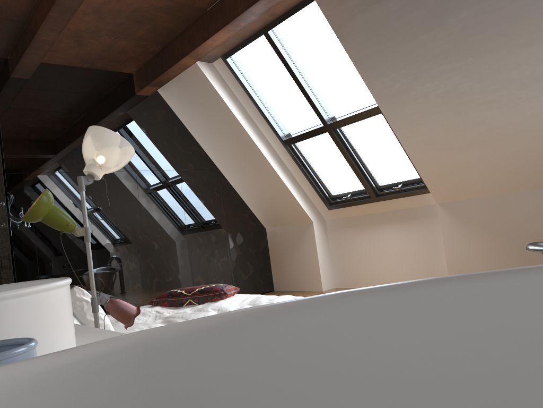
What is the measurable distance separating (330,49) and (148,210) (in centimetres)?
319

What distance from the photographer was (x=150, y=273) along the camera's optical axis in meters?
6.28

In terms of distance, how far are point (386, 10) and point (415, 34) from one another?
1.08 feet

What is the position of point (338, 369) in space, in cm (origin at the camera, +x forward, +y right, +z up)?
(20, 3, -7)

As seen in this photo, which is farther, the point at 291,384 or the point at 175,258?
the point at 175,258

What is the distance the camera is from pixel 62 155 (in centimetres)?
576

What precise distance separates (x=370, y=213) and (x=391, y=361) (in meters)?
6.25

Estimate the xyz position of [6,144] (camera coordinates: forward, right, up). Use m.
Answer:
(5.39, -3.04, 0.68)

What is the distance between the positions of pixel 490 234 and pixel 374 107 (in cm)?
180

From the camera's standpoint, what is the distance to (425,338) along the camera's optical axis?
0.21 metres

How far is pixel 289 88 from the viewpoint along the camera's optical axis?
224 inches

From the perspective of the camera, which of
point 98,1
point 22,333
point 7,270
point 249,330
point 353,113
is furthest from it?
point 353,113

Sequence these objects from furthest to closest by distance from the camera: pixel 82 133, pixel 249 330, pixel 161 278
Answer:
pixel 161 278 > pixel 82 133 > pixel 249 330

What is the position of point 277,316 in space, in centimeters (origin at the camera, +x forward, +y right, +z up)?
(20, 0, -5)

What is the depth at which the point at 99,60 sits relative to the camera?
5918mm

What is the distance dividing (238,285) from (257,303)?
11.5 feet

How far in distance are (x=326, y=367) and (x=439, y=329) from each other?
0.05 m

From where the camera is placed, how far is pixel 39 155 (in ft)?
18.4

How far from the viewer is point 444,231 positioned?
5.24 m

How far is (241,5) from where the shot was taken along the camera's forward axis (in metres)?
4.57

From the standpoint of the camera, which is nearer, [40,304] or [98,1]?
[40,304]

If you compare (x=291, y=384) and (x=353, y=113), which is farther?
(x=353, y=113)

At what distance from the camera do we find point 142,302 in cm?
616
